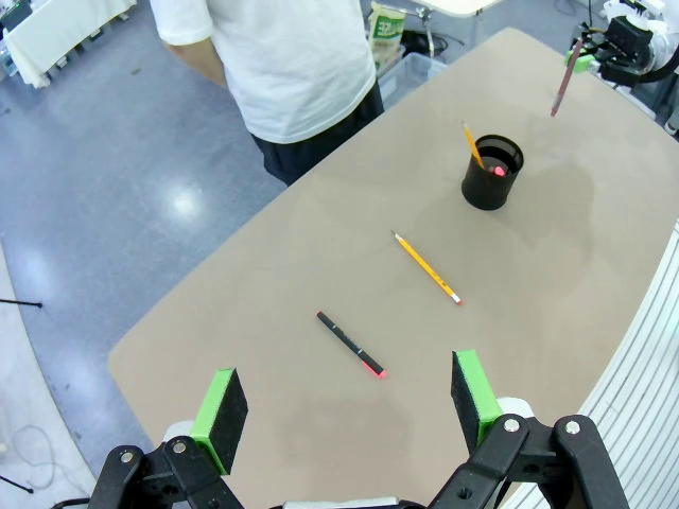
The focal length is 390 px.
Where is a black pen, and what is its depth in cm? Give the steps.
Location: (350, 344)
Edges: (319, 311), (383, 375)
Span in the image = √((383 - 319)² + (375 - 311)²) = 91 px
Actual span ≈ 13.2 cm
Distance = focal length · actual span / span in the image = 390 · 13.2 / 91 = 56.6 cm
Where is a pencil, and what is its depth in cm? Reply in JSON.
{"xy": [427, 268], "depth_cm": 58.2}
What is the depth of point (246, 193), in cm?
180.4
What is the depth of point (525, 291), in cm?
55.6
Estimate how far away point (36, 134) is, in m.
2.288
